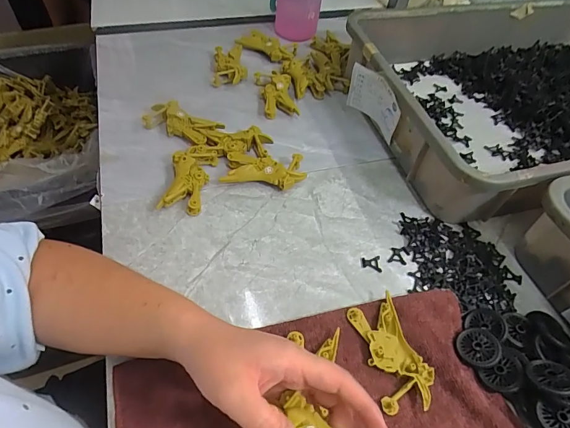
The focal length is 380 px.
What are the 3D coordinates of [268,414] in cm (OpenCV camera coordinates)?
(-1.0, 12.0, 22.7)

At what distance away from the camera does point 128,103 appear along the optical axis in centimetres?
56.9

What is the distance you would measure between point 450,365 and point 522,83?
20.13 inches

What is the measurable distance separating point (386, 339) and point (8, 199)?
1.904ft

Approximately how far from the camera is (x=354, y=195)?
0.493 m

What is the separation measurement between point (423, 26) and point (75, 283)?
0.622 metres

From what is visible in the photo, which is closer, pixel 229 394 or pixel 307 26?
pixel 229 394

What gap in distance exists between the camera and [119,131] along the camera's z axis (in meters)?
0.539

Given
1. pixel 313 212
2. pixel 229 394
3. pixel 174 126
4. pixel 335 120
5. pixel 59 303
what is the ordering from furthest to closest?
pixel 335 120 > pixel 174 126 > pixel 313 212 > pixel 59 303 > pixel 229 394

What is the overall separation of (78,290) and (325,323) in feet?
0.740

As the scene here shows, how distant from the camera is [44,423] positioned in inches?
9.72

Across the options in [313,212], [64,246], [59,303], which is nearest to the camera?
[59,303]

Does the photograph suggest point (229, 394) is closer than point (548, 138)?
Yes

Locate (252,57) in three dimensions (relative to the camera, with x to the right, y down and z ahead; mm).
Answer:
(-59, -281, 690)

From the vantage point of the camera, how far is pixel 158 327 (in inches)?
10.79

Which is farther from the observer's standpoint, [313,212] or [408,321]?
[313,212]

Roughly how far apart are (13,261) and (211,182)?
0.774 feet

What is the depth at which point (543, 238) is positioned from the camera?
42.1 centimetres

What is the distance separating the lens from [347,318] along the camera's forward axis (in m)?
0.382

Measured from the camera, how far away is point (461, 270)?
0.431 metres

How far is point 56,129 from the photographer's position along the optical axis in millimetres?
775

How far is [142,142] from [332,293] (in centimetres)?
33.3

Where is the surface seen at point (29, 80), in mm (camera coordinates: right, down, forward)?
(-587, -307, 855)
